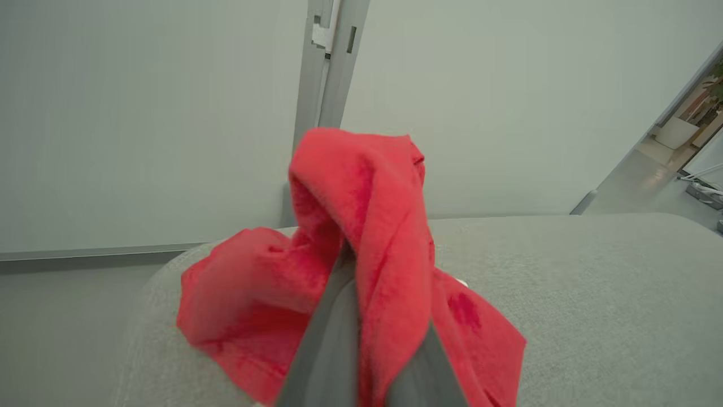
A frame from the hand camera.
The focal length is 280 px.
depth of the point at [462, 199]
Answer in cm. Approximately 72.7 centimeters.
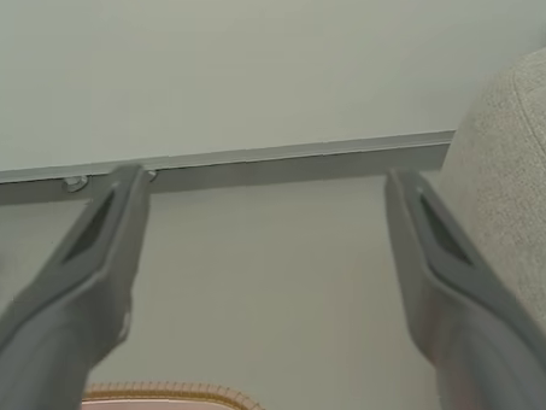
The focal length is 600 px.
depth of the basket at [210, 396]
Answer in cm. Approximately 45.1 centimeters.
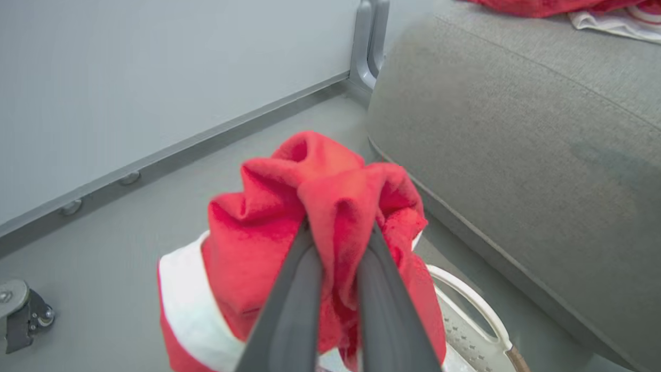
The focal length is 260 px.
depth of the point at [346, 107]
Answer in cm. Approximately 70.5 centimeters.
